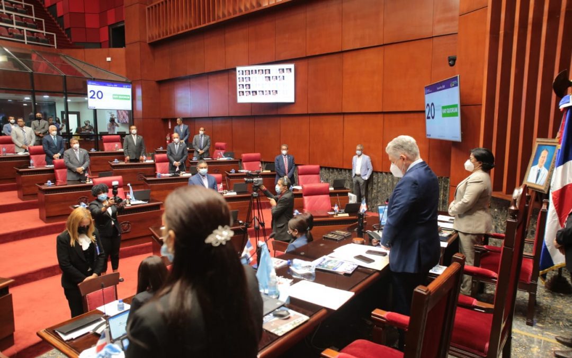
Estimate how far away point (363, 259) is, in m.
2.893
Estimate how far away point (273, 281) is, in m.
2.203
